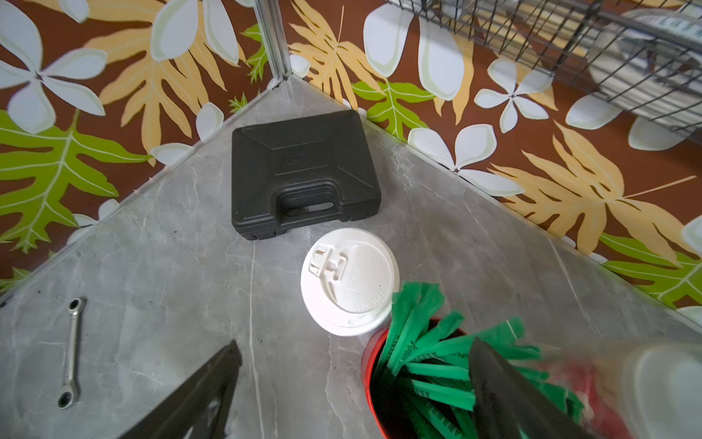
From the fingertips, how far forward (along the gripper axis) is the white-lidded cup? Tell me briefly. Roughly 105 millimeters.
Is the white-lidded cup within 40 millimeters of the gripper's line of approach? no
